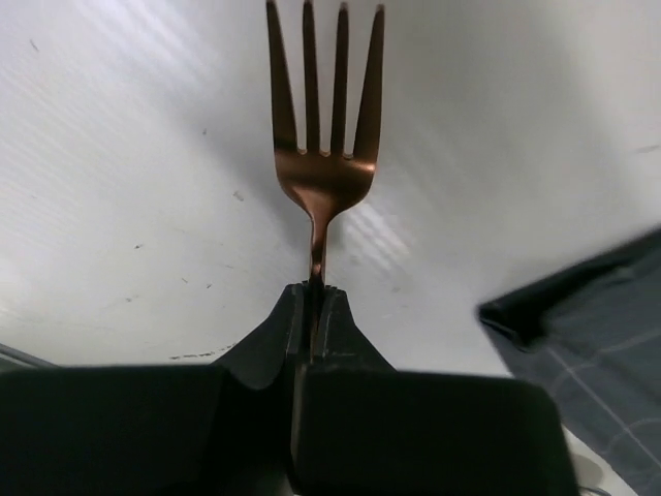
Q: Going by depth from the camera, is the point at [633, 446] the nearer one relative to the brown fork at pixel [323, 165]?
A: no
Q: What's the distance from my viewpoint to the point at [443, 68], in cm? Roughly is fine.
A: 11 cm
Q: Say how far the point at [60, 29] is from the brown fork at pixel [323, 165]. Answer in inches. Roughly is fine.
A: 3 in
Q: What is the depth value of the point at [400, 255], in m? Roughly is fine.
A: 0.16 m
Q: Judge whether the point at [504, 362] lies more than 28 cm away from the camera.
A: no
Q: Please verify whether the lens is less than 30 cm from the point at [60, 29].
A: yes
